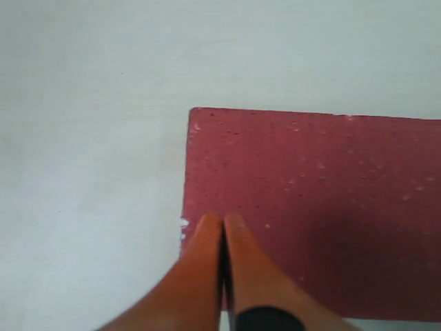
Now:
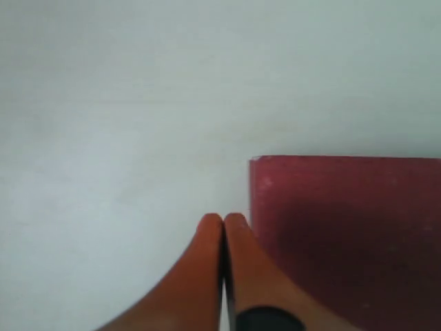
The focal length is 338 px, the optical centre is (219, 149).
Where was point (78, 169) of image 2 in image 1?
[44, 186]
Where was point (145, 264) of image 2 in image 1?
[105, 264]
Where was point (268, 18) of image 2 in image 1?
[201, 53]
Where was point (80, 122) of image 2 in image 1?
[46, 146]
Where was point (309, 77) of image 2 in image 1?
[238, 96]
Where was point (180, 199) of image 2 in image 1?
[135, 204]
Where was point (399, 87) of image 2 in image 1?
[310, 99]
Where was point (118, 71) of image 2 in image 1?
[78, 102]
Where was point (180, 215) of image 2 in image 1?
[136, 218]
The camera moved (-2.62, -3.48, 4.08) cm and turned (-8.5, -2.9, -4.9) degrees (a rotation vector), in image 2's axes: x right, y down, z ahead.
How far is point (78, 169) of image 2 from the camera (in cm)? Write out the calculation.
Same point in image 1: (44, 186)
Lens distortion: small
Corrected for the turn = (44, 186) rotated by (8.5, 2.9, 4.9) degrees = (65, 122)
Shift in y = 122 − 169 = -47 px
Pixels from centre = 122 − 149 = -27 px
Depth = (focal length × move down − pixels from centre × move ahead) / shift = (338 × (-3.48) − (-27) × 4.08) / (-47) = (-1176.24 − (-110.16)) / (-47) = -1066.08 / (-47) = 22.7 cm
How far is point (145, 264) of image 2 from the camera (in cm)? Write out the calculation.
Same point in image 1: (105, 264)
Lens distortion: small
Corrected for the turn = (105, 264) rotated by (8.5, 2.9, 4.9) degrees = (121, 200)
Shift in y = 200 − 264 = -64 px
Pixels from centre = 200 − 149 = 51 px
Depth = (focal length × move down − pixels from centre × move ahead) / shift = (338 × (-3.48) − 51 × 4.08) / (-64) = (-1176.24 − 208.08) / (-64) = -1384.32 / (-64) = 21.6 cm
